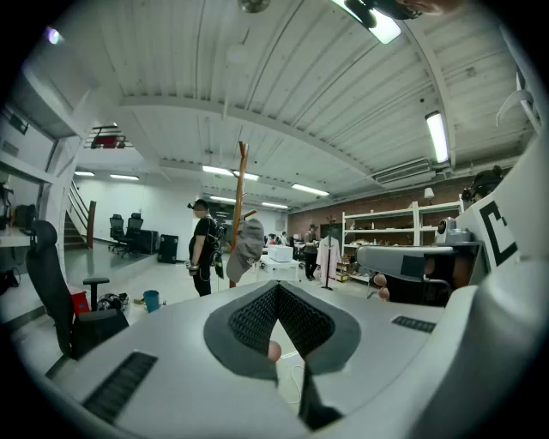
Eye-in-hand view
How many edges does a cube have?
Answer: A cube has twelve edges.
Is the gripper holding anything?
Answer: No, its jaws don't appear to be gripping any object, though a fingertip shows near the gap between them.
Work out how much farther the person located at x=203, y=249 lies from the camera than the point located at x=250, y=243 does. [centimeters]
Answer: About 99 centimeters
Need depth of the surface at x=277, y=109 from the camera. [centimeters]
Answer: About 145 centimeters
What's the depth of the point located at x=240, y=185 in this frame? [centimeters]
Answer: About 60 centimeters
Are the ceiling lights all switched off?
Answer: No, several of the ceiling lights are on.
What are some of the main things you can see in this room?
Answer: Office chairs, people, shelves, stairs, ceiling lights, a wooden pole
